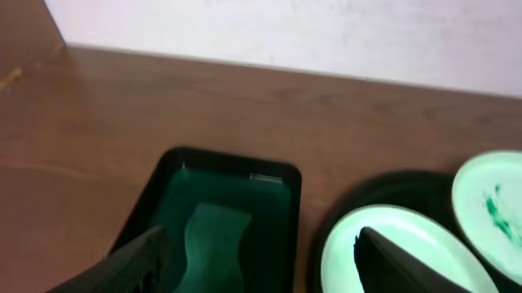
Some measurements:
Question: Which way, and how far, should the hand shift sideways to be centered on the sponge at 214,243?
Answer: left 2.2 inches

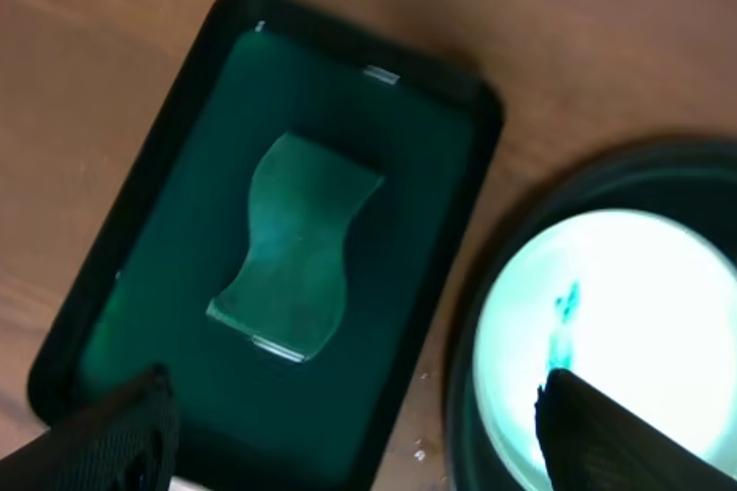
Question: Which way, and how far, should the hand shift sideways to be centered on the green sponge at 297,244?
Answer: left 1.4 inches

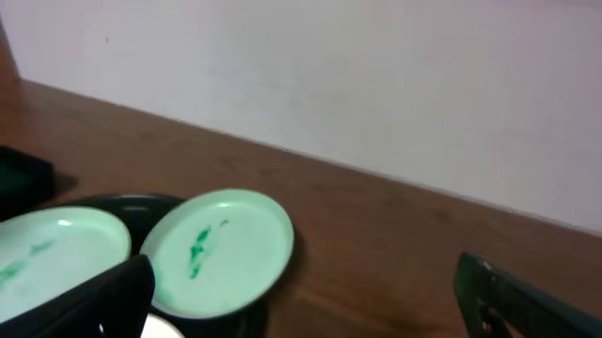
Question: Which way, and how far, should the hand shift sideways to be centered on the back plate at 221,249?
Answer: left 3.9 inches

